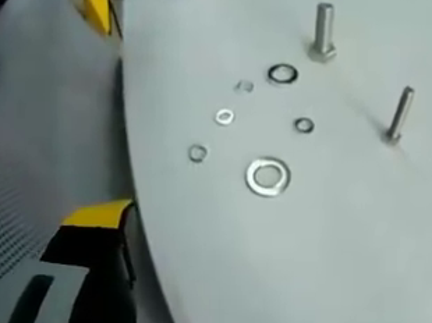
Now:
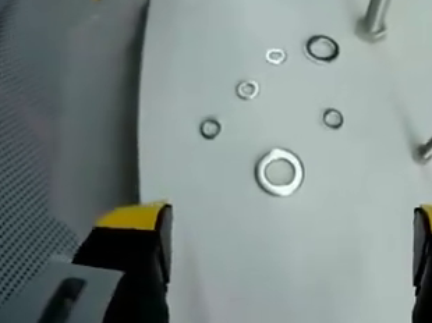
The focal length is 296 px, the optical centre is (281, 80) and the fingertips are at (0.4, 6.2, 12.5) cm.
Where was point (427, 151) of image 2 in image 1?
[393, 131]
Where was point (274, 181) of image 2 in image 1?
[265, 184]
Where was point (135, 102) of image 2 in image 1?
[125, 141]
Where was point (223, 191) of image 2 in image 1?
[219, 202]
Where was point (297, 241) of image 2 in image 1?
[297, 231]
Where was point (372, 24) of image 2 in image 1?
[322, 46]
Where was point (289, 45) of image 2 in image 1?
[253, 76]
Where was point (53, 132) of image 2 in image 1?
[52, 174]
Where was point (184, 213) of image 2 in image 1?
[186, 228]
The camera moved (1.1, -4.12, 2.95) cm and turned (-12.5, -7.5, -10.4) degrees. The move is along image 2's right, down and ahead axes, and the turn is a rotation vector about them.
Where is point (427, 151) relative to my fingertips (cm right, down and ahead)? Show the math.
In image 1: (393, 131)
Lens distortion: large, but it has little effect on this depth
Without the rotation = (393, 131) rotated by (12.5, 7.5, 10.4) degrees = (431, 91)
Parallax in y = 91 - 151 = -60 px
Pixels from centre = 91 - 80 = 11 px
Depth = (focal length * move down - pixels from centre * move ahead) / parallax = (296 * (-4.12) - 11 * 2.95) / (-60) = (-1219.52 - 32.45) / (-60) = -1251.97 / (-60) = 20.9 cm
Right of the camera ~ 11.5 cm
Down from the camera ~ 5.6 cm
From the fingertips = (right, down, depth) - fingertips = (11.5, 5.6, 20.9) - (0.4, 6.2, 12.5) = (11.1, -0.6, 8.4) cm
Between the fingers? no
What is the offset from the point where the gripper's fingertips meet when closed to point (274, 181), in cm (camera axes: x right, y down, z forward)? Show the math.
In image 1: (265, 184)
Lens distortion: small
Without the rotation = (265, 184) rotated by (12.5, 7.5, 10.4) degrees = (292, 115)
Parallax in y = 115 - 181 = -66 px
Pixels from centre = 115 - 80 = 35 px
Depth = (focal length * move down - pixels from centre * move ahead) / parallax = (296 * (-4.12) - 35 * 2.95) / (-66) = (-1219.52 - 103.25) / (-66) = -1322.77 / (-66) = 20.0 cm
Right of the camera ~ -0.5 cm
Down from the camera ~ 7.1 cm
From the fingertips = (right, down, depth) - fingertips = (-0.5, 7.1, 20.0) - (0.4, 6.2, 12.5) = (-0.9, 0.9, 7.5) cm
Between the fingers? no
